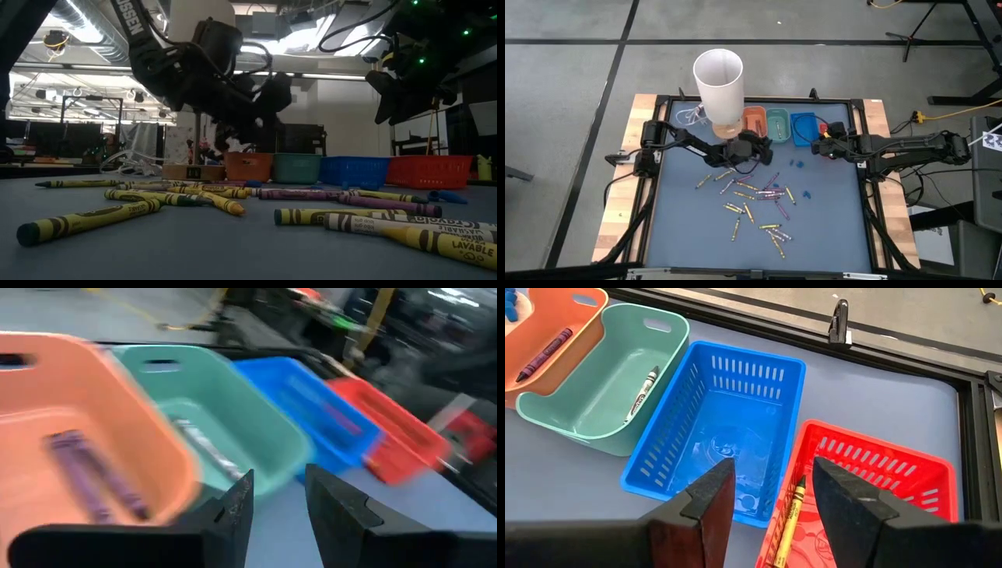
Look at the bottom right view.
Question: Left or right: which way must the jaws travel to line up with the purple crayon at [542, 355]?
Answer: Left

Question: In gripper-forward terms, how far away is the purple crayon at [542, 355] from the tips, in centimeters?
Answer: Roughly 20.6 centimeters

